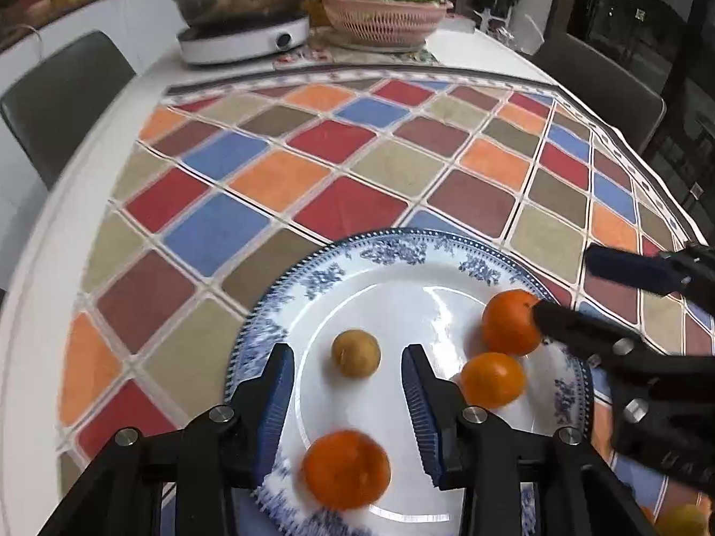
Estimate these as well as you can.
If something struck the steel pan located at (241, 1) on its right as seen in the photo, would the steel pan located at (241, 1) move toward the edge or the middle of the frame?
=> The edge
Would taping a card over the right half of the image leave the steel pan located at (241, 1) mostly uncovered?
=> Yes
